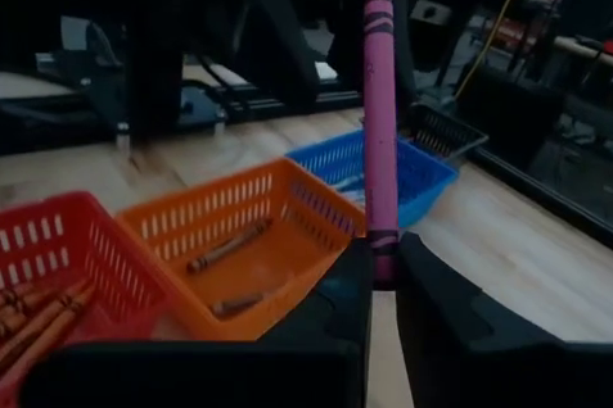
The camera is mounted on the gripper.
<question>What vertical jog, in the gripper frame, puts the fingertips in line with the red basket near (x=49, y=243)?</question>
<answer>down by 7.1 centimeters</answer>
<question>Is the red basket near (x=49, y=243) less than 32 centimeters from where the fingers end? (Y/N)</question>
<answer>Y</answer>
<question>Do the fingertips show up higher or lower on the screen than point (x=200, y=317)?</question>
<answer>higher</answer>
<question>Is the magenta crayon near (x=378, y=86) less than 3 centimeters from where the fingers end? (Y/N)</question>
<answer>N</answer>
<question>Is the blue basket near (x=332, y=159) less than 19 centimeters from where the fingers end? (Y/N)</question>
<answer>N</answer>
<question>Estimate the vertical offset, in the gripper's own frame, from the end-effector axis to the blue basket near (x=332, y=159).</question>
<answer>down by 7.4 centimeters</answer>
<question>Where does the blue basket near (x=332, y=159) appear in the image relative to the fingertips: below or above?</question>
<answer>above</answer>
